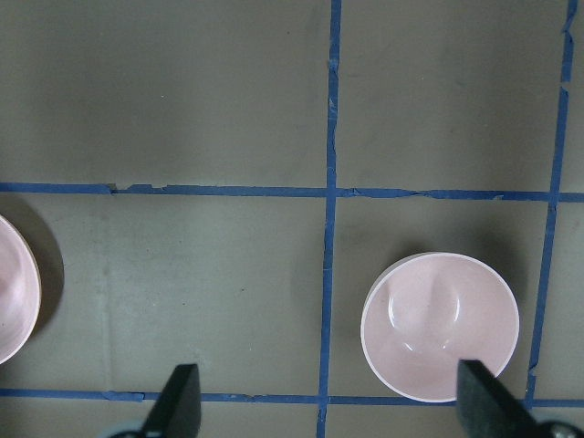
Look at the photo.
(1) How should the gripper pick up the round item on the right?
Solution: Gently pinch its rim
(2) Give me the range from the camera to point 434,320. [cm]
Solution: approximately 46.5 cm
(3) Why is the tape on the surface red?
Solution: The tape is blue, not red.
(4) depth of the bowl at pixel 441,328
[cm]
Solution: approximately 46.4 cm
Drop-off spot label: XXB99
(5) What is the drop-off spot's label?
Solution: It is XXB99
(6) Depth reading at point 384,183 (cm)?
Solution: approximately 44.5 cm
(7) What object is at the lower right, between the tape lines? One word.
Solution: Bowl
